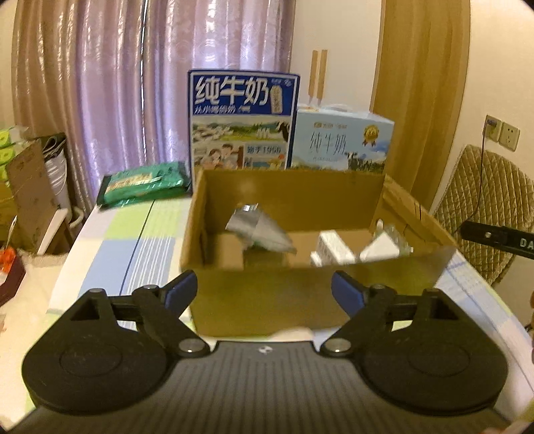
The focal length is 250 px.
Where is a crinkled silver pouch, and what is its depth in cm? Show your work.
Position in the image: (258, 230)
Endpoints: (234, 211), (285, 252)
Apparent size = sqrt((285 - 234)^2 + (252 - 211)^2) = 65 px
Actual size: about 8.0 cm
Distance from the camera = focal length * actual size / apparent size = 250 * 8.0 / 65 = 30.8 cm
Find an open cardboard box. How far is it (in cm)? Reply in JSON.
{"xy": [267, 296], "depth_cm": 23.4}
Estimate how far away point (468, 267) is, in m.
0.400
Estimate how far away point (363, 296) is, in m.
0.101
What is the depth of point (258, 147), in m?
0.526
